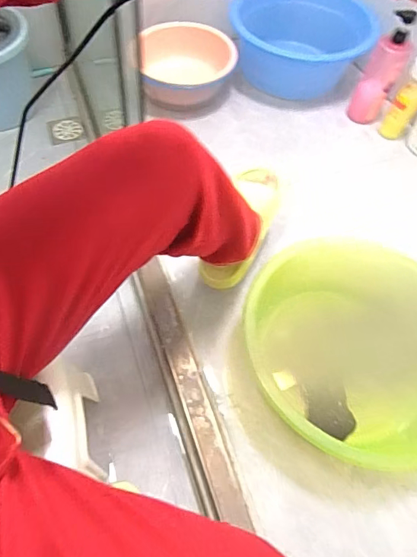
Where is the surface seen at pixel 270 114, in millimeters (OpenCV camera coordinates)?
(170, -458, 1126)

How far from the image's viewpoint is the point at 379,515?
2.295ft

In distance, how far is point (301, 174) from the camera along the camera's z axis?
1060 millimetres

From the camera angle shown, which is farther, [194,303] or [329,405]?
[194,303]

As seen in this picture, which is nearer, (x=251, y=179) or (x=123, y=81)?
(x=251, y=179)

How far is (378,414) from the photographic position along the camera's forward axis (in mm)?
711

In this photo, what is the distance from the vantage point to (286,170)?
106.0 centimetres

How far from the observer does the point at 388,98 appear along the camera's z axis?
1043mm

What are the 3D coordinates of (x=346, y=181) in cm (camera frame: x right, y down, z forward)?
(34.2, -24.9, 105.3)

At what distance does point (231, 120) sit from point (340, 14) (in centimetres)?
48.7

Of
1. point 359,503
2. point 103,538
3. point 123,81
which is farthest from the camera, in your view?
point 123,81

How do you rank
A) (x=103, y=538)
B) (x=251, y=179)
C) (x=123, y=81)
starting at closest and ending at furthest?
(x=103, y=538), (x=251, y=179), (x=123, y=81)

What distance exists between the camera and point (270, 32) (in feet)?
4.088

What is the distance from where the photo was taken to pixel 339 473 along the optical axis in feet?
2.379

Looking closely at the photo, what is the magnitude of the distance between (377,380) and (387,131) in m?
0.688

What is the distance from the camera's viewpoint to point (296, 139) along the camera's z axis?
1.093m

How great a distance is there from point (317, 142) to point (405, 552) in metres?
0.868

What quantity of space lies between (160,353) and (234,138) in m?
0.616

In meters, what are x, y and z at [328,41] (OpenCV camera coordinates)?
(0.378, -0.760, 1.290)

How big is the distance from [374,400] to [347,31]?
110.6 cm

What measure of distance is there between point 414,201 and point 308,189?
0.789 ft

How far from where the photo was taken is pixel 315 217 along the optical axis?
101.2 centimetres

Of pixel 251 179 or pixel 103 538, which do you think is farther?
pixel 251 179
